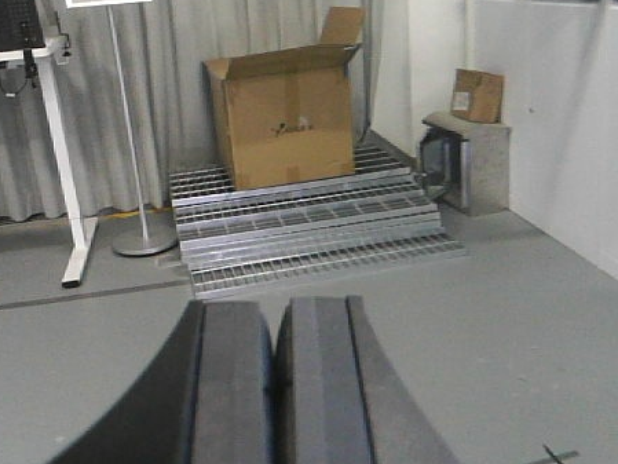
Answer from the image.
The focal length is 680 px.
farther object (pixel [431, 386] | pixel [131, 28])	Pixel [131, 28].
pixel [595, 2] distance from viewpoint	2.04 m.
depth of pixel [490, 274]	2.31 m.
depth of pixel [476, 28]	2.83 m.
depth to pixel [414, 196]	2.63 m.
